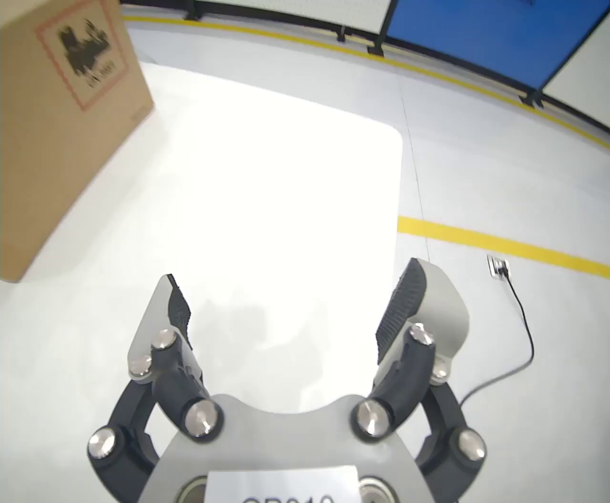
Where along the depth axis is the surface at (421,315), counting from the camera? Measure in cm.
About 8.1 cm
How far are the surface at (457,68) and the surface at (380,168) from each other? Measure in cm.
About 234.4 cm
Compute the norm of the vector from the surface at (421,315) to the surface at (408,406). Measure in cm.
About 3.0 cm
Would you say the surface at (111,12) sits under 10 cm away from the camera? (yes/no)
No
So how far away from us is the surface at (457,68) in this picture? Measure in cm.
About 180.8 cm
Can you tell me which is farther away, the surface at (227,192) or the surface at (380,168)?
The surface at (380,168)
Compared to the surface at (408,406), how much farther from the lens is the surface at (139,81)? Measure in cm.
About 23.2 cm
